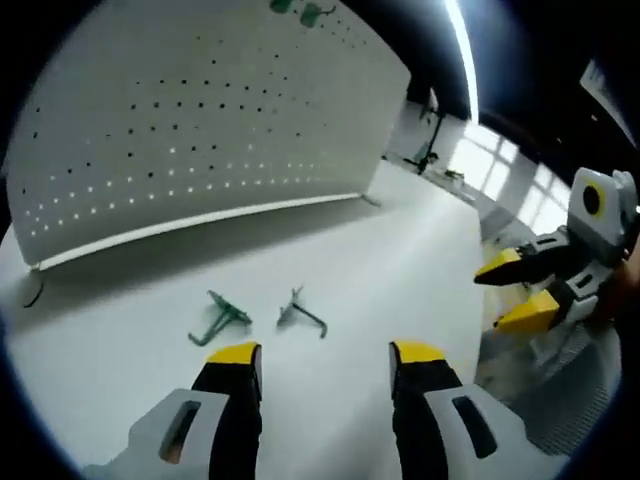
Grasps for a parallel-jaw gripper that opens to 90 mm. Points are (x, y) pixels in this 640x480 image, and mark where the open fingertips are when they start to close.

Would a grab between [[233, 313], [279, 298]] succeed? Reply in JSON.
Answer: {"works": false, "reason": "finger_hits_object"}

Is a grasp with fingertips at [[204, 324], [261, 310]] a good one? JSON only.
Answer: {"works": true}

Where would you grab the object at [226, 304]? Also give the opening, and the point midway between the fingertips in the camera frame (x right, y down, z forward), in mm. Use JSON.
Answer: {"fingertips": [[216, 340], [236, 292]], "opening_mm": 53, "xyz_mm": [-79, 56, 154]}

